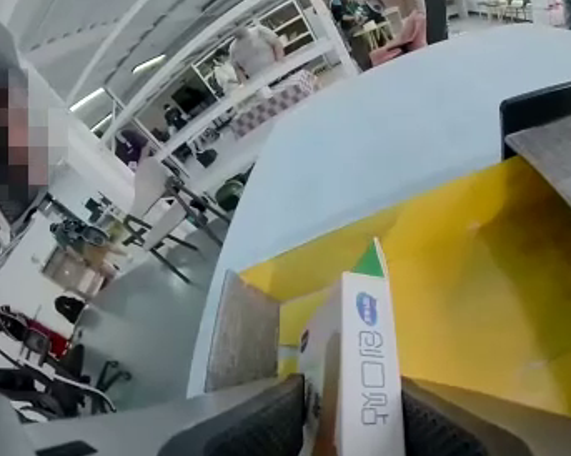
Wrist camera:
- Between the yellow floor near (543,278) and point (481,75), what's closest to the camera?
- the yellow floor near (543,278)
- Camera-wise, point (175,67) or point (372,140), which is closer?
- point (372,140)
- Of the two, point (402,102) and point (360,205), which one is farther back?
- point (402,102)
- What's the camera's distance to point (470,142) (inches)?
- approximately 7.7in
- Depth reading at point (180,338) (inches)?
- approximately 67.7in
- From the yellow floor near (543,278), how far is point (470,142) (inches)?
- approximately 6.4in
